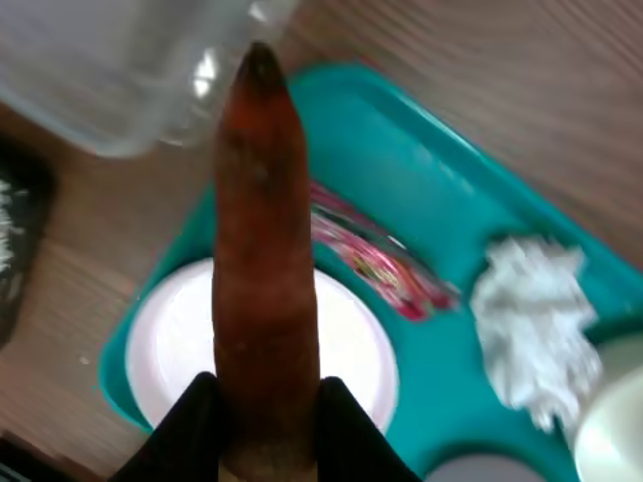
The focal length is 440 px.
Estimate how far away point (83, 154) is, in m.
0.286
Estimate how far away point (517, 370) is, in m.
0.253
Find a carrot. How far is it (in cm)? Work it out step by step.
Position in the image: (263, 289)
Edges: (215, 264), (311, 260)
Span in the image = sqrt((311 - 215)^2 + (264 - 260)^2) = 96 px
Actual span: about 1.8 cm
Distance from the camera = focal length * actual span / span in the image = 440 * 1.8 / 96 = 8.2 cm
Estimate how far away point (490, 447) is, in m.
0.317
